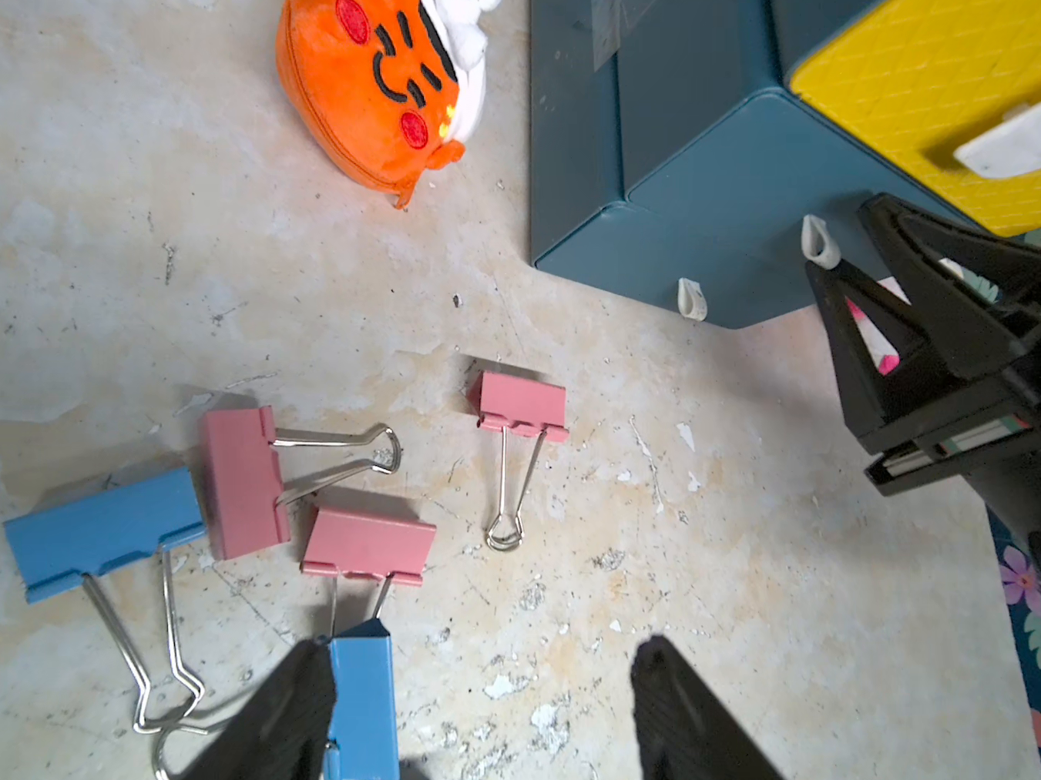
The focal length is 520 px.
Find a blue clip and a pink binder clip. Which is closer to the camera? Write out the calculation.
Blue clip: pixel (107, 531), depth ≈ 17.1 cm
Pink binder clip: pixel (250, 493), depth ≈ 19.4 cm
Comparison: 17.1 < 19.4
Closer to the camera: blue clip
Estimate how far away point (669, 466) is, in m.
0.324
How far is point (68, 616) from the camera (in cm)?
17.2
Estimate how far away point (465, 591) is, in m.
0.241
